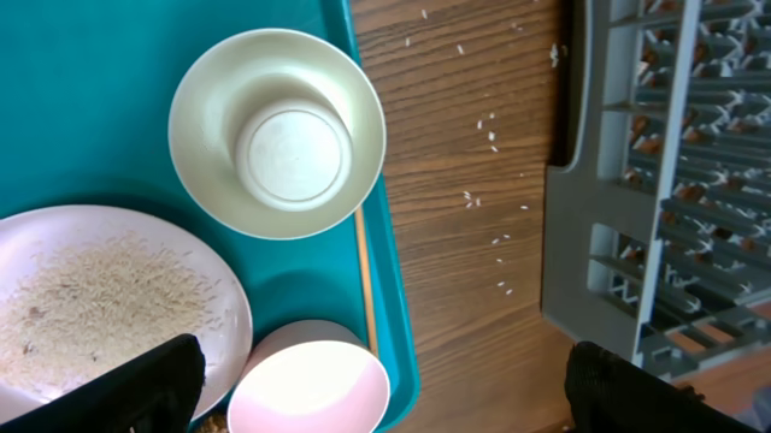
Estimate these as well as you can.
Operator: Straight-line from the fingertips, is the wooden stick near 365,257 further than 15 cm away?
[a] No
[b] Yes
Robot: [b]
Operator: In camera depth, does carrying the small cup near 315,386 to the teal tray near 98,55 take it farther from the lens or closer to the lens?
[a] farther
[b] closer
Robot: [b]
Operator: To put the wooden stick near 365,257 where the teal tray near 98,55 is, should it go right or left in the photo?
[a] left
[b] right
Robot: [a]
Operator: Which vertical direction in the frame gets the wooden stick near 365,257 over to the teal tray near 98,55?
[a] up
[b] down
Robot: [a]
